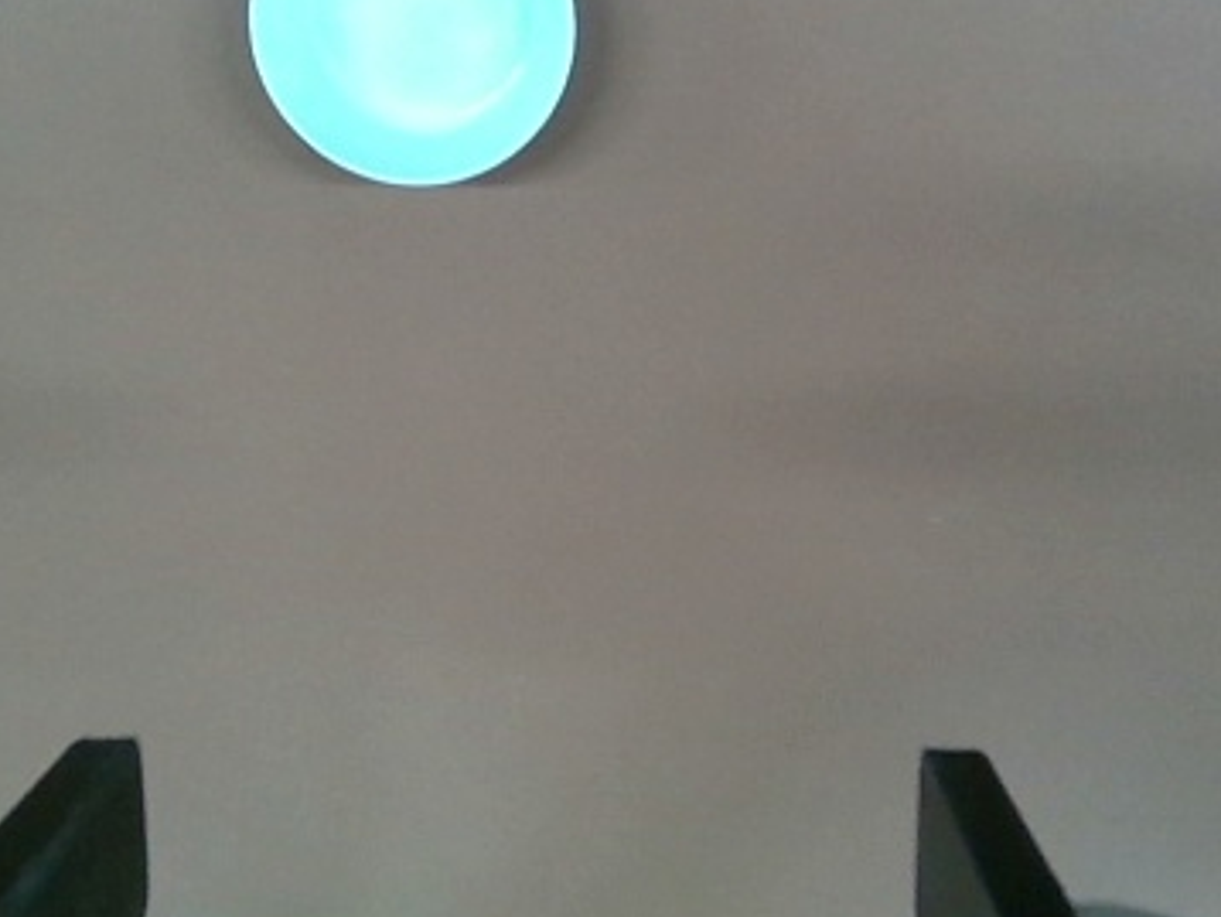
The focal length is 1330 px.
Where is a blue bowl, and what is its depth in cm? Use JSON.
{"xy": [417, 22], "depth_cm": 52.4}
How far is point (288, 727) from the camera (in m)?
0.62
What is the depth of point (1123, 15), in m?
0.54
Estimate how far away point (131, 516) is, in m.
0.58
